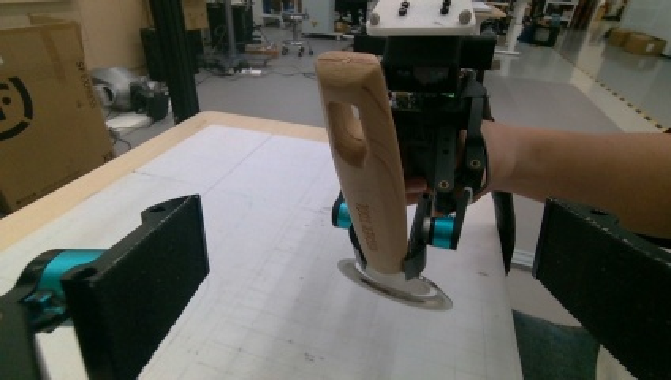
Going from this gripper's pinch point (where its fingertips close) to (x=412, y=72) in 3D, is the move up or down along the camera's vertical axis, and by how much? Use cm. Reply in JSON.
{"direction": "up", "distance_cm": 7.5}

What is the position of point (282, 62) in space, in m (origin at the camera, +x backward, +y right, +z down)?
(-3.716, -0.580, -1.382)

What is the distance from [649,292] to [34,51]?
1.85m

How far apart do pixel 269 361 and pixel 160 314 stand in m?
0.22

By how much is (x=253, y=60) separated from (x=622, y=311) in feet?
12.72

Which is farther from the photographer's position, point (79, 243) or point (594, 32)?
point (594, 32)

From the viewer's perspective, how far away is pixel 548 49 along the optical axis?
15.854 feet

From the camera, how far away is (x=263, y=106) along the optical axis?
2.56 meters

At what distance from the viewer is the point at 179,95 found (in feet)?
4.45

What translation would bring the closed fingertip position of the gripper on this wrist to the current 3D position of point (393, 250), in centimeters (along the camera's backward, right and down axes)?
(-4.0, 1.6, 2.0)

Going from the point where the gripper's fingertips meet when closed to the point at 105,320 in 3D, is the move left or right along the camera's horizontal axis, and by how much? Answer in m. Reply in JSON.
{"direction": "left", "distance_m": 0.048}

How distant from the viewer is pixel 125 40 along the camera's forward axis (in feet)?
9.01

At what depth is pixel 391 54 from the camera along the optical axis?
19.1 cm

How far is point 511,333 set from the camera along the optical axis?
0.986ft

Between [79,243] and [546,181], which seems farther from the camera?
[79,243]

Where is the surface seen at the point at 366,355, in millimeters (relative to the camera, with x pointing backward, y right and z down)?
(-277, 25, 134)

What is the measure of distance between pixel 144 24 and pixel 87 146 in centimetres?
180.0

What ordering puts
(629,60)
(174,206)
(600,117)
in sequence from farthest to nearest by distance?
(629,60) > (600,117) > (174,206)

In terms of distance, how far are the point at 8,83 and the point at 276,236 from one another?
151.3 cm

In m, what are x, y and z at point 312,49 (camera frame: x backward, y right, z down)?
(-4.201, -0.288, -1.718)

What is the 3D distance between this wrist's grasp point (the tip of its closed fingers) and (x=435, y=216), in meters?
0.09

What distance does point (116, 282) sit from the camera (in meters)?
0.06

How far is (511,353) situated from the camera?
283 millimetres

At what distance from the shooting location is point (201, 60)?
336.9cm

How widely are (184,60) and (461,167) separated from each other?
4.476ft

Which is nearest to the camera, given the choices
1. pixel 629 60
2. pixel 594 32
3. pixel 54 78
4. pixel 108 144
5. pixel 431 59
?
pixel 431 59
